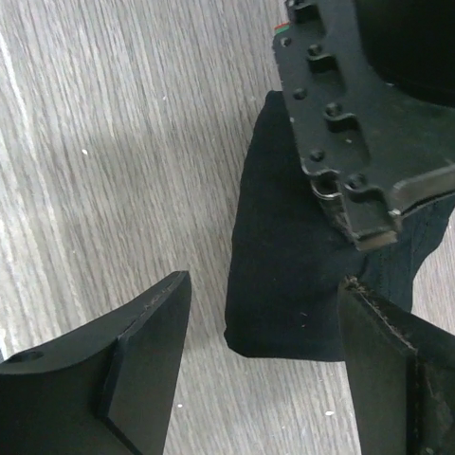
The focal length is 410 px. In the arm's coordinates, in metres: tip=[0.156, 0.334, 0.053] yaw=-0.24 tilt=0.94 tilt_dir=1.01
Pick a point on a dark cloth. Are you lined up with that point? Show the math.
Dark cloth: pixel (295, 256)
Going straight down, the gripper lands at: (247, 278)
Offset right in the image ≈ 0.018 m
Offset up in the image ≈ 0.008 m
Image right, in the arm's axes = (cos(yaw), sin(yaw)) = (cos(-0.24), sin(-0.24)) = (0.971, -0.238)
Image up, in the arm's axes = (-sin(yaw), cos(yaw)) = (0.238, 0.971)
Move = offset right · image right + offset up · image up = 0.018 · (0.971, -0.238) + 0.008 · (0.238, 0.971) = (0.019, 0.003) m
Target = tip + move = (0.156, 0.334) + (0.019, 0.003) = (0.175, 0.337) m
Distance to move = √(0.019² + 0.003²) = 0.019 m
Lined up (within 0.02 m)? 0.019 < 0.02, so yes
